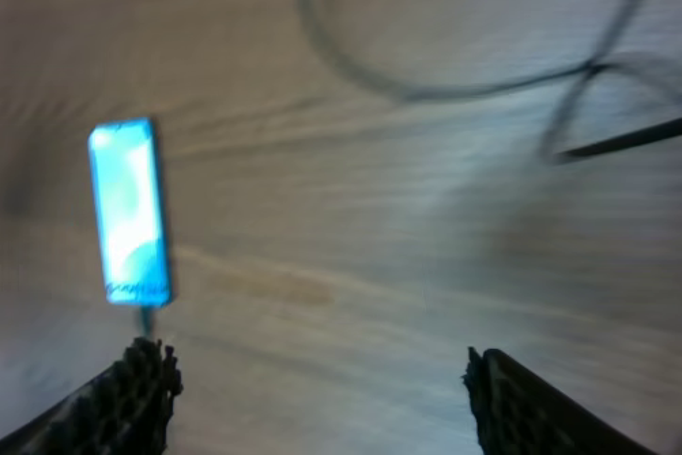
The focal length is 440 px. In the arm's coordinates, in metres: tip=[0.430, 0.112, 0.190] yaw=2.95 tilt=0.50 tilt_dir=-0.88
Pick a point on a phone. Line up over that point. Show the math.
Phone: at (128, 213)
Spot straight below the gripper: (457, 230)
Error right in the picture ≈ -0.276 m
Error up in the picture ≈ -0.005 m, after correcting for the viewing angle (in raw pixels, the point is above the landing spot)
Picture right, in the arm's axes = (cos(yaw), sin(yaw)) = (cos(2.95), sin(2.95)) = (-0.982, 0.190)
Picture up, in the arm's axes = (-sin(yaw), cos(yaw)) = (-0.190, -0.982)
Move = error right · picture right + error up · picture up = -0.276 · (-0.982, 0.190) + (-0.005) · (-0.190, -0.982) = (0.272, -0.048) m
Target = tip + move = (0.430, 0.112) + (0.272, -0.048) = (0.702, 0.064) m
Distance to move = √(0.272² + (-0.048)²) = 0.276 m
Lined up before moving (within 0.02 m)? 0.276 ≥ 0.02, so no
